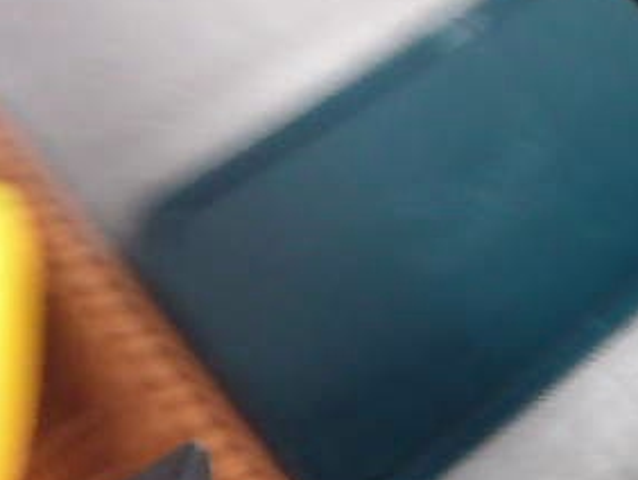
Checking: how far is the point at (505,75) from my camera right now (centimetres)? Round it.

Its depth is about 46 centimetres.

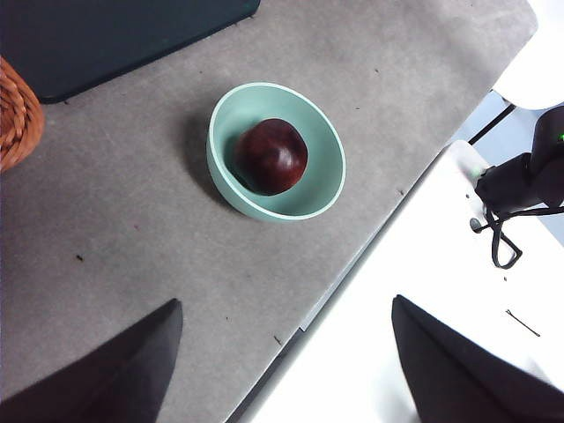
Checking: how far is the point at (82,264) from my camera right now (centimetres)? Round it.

Its depth is about 28 centimetres.

